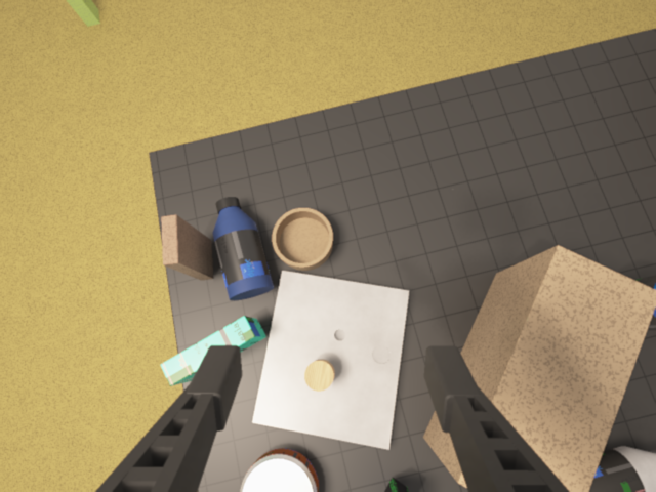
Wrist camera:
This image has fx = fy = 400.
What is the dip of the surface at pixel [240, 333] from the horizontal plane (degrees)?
0

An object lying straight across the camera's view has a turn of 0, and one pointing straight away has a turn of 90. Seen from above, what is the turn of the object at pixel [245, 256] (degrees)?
73

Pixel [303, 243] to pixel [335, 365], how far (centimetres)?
15.8

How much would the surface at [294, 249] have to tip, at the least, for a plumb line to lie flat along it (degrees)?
90

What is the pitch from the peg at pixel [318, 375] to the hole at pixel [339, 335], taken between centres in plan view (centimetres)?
5.0

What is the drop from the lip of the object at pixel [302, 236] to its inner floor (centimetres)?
2.7

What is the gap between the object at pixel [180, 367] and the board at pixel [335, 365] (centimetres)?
0.6

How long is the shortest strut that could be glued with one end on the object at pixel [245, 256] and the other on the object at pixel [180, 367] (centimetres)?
2.8

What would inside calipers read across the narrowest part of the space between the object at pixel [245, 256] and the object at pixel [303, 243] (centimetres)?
1.5

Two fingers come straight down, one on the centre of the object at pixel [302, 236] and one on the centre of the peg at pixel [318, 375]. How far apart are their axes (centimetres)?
16.5

